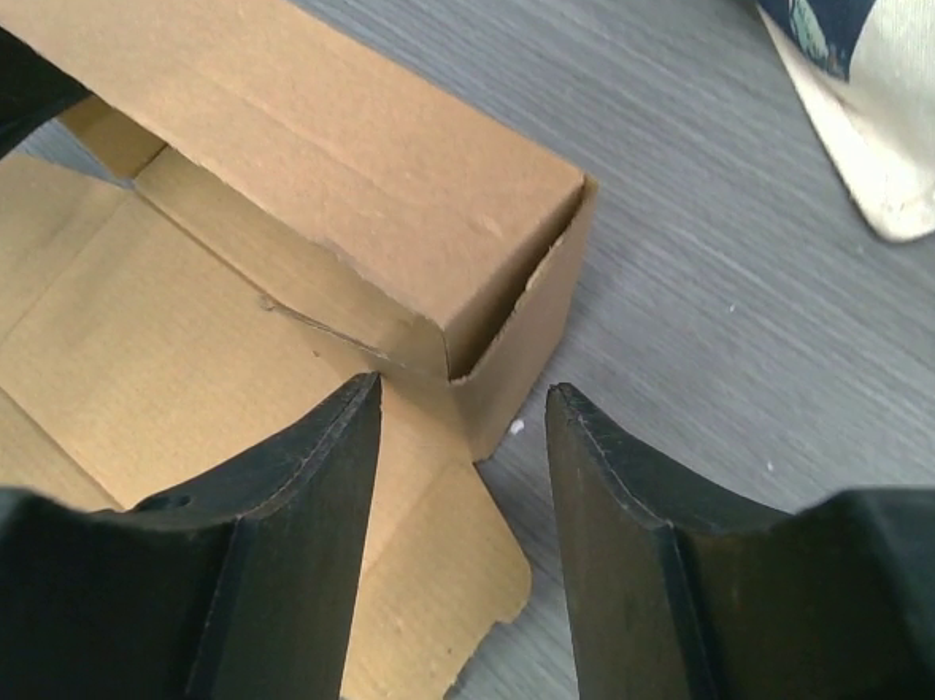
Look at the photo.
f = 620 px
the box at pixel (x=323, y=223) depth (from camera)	12.5 cm.
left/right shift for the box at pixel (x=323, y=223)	Left 2.7 cm.
